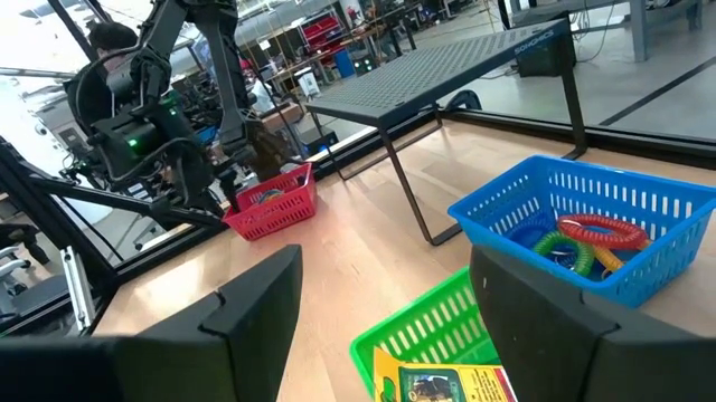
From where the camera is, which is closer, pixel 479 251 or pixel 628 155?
pixel 479 251

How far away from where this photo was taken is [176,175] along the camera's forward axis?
518mm

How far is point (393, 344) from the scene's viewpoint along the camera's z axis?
247mm

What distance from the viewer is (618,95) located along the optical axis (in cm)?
235.9

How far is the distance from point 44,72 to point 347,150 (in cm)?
433.0

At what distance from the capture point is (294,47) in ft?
13.81

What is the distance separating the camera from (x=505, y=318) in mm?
87

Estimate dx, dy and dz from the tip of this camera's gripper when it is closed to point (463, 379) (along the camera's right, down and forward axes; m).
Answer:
(0.048, 0.079, 0.087)

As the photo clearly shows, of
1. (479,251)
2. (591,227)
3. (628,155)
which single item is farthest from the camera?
(628,155)

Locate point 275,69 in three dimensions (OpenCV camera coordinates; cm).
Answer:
(-93.1, -149.4, 419.3)

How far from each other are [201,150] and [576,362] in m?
0.55

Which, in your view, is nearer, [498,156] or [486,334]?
[486,334]

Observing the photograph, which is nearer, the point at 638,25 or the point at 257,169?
the point at 257,169

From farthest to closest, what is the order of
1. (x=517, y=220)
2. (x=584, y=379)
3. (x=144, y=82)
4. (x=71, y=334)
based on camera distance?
1. (x=71, y=334)
2. (x=144, y=82)
3. (x=517, y=220)
4. (x=584, y=379)

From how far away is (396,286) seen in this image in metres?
0.36

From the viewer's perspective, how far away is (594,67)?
2942mm

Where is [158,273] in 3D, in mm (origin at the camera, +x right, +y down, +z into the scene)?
(-359, 135, 657)

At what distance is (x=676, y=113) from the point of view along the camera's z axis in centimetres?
192.2

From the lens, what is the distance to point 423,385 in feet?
0.63

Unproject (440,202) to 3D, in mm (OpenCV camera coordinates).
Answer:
(108, 5, 469)

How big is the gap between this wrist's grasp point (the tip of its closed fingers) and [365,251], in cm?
33.5

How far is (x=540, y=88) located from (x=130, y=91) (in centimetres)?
322.4

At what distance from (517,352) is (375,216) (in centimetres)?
42.5

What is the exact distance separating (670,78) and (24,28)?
5.38 meters

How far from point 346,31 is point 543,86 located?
7.725ft

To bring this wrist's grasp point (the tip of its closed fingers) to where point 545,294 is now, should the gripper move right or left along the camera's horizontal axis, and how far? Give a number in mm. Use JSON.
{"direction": "right", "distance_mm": 27}

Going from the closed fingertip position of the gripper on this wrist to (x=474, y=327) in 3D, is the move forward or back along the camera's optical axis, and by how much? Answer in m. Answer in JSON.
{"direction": "forward", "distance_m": 0.152}
